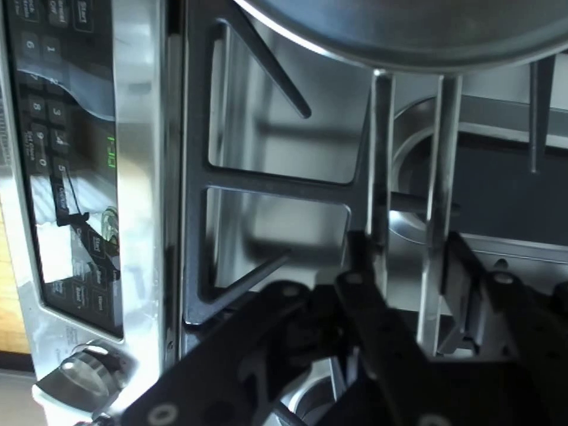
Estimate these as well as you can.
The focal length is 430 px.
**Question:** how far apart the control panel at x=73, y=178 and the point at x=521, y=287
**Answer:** I'd say 28.7 cm.

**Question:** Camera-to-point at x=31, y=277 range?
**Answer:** The point at x=31, y=277 sits about 35.9 cm away.

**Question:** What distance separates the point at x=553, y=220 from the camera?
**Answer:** Approximately 29.2 cm.

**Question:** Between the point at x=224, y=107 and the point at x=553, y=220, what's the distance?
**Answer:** That's roughly 23.8 cm.

